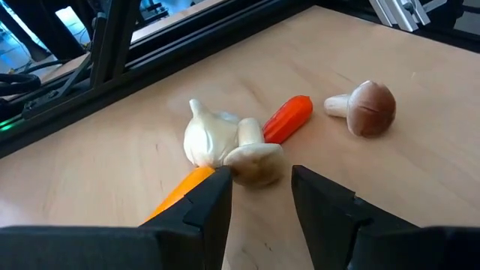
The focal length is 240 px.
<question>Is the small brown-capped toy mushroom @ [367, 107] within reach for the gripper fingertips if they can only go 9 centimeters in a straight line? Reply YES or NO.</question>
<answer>YES.</answer>
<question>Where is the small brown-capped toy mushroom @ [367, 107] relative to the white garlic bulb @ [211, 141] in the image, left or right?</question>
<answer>right</answer>
